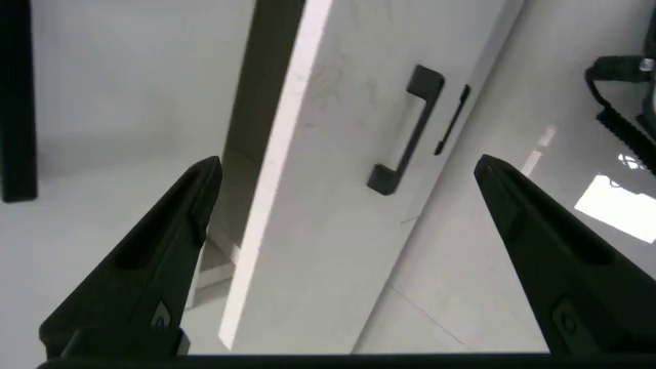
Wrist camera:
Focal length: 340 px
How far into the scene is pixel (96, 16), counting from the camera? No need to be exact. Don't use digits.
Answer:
Fifteen centimetres.
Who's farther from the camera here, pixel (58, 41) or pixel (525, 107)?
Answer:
Pixel (525, 107).
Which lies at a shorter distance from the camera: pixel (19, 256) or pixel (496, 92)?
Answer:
Pixel (19, 256).
